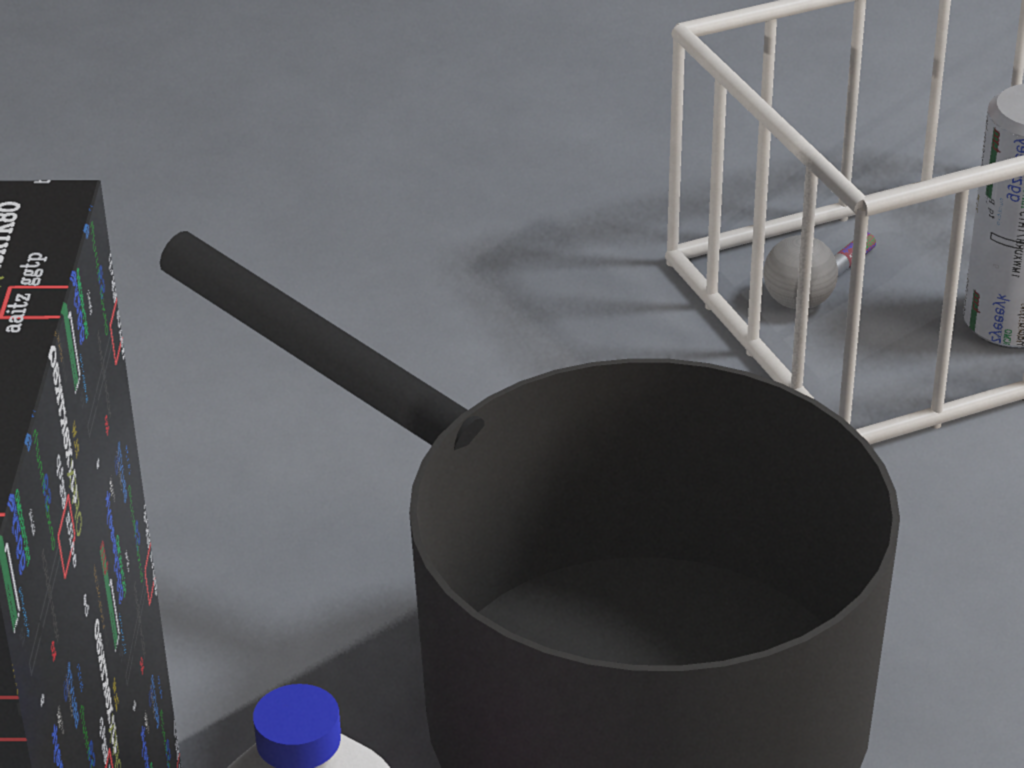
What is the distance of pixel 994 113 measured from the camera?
1.190m

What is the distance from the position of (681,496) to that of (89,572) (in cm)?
37.6

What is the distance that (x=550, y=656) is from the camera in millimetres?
905

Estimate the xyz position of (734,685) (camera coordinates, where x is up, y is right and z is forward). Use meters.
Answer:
(-0.115, 0.084, 0.906)

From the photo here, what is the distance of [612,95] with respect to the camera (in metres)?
1.472

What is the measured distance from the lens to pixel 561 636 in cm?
107.5

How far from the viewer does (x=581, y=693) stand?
2.988ft

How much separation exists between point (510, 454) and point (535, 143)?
41.0 centimetres

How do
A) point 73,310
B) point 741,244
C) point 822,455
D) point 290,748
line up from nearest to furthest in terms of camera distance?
point 73,310 < point 290,748 < point 822,455 < point 741,244

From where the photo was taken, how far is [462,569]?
106.2 centimetres

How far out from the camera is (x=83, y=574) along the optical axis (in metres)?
0.778

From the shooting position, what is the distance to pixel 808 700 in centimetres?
93.2

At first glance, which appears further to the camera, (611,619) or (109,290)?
(611,619)

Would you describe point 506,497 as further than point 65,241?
Yes

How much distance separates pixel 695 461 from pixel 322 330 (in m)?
0.179

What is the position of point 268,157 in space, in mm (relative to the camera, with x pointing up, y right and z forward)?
(135, -145, 1419)

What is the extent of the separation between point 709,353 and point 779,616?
0.210m
